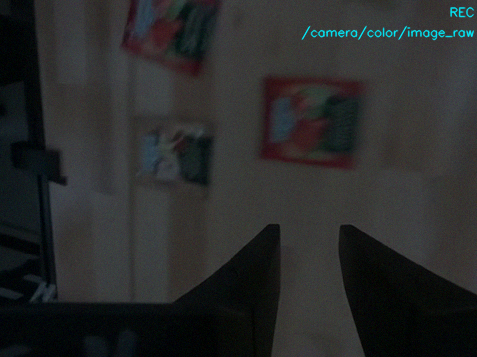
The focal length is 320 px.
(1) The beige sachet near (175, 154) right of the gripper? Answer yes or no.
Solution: No
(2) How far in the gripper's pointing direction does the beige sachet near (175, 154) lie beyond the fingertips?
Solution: 17.1 centimeters
